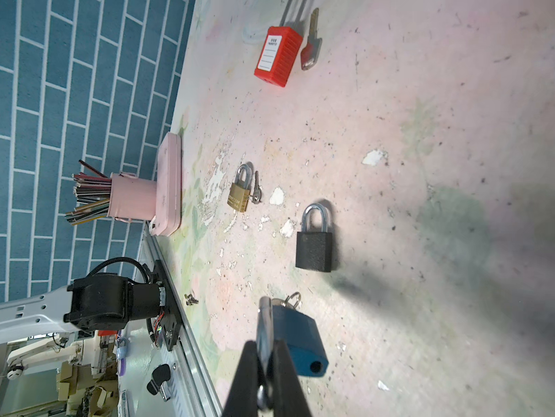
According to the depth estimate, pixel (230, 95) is 0.353 meters from the camera.
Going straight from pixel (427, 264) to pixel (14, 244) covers 0.826 meters.
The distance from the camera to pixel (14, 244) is 0.526 meters.
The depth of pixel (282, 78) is 0.249 meters.
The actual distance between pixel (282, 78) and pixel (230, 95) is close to 0.132 meters.
